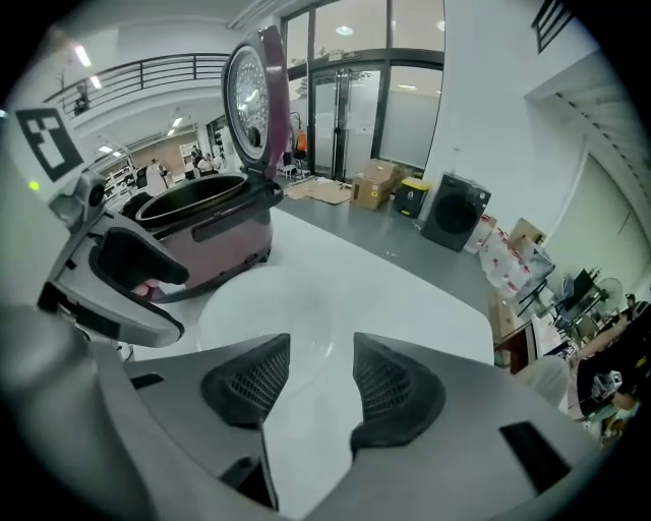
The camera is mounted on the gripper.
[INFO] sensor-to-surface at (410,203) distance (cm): 212.3
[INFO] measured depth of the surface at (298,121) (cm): 272.1
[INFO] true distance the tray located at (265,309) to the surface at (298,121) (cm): 397.9
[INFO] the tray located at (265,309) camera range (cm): 26.5
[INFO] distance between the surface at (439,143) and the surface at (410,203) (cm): 104.0
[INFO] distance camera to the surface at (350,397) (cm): 17.8
